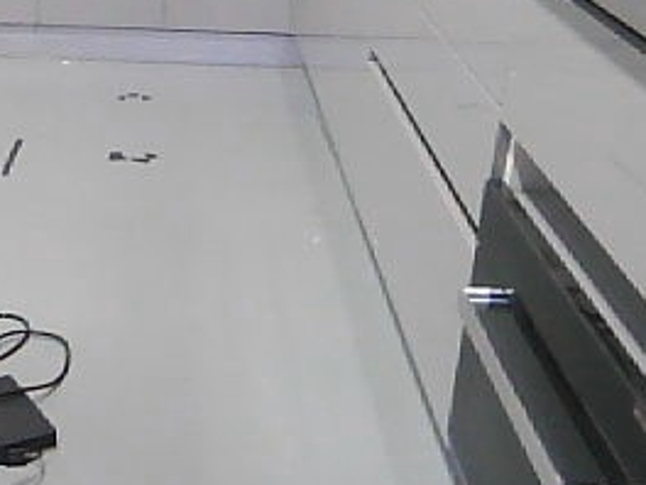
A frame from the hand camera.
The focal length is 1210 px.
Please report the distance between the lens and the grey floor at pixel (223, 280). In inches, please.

Depth: 94.4 in.

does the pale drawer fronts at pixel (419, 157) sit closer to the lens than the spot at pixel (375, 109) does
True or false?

True

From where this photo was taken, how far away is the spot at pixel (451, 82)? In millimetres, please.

Maybe 1763 mm.

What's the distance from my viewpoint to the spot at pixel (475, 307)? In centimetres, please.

Looks like 147.4 cm.

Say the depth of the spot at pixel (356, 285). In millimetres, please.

It's about 2423 mm away.

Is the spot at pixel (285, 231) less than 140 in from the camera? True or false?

True

